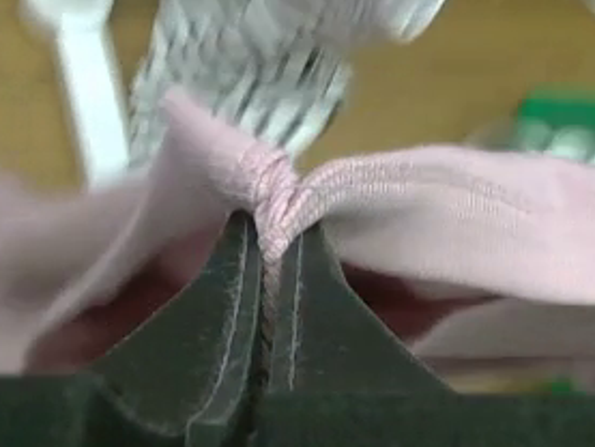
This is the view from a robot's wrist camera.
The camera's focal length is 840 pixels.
**Which of the spot at pixel (398,390) and the spot at pixel (555,252) is at the greater distance from the camera? Answer in JSON.**
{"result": "spot at pixel (555,252)"}

**Who is nearer to the camera, the spot at pixel (50,20) or the spot at pixel (561,121)? Answer in JSON.**
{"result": "spot at pixel (50,20)"}

**When you look at this picture and think about how far things are from the camera, which would you say is nearer, the spot at pixel (39,385) or the spot at pixel (368,329)? Answer in JSON.**
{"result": "spot at pixel (39,385)"}

**Tell me the distance from the viewpoint to the spot at pixel (245,381). Measure in inches. Answer in JSON.**
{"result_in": 3.2}

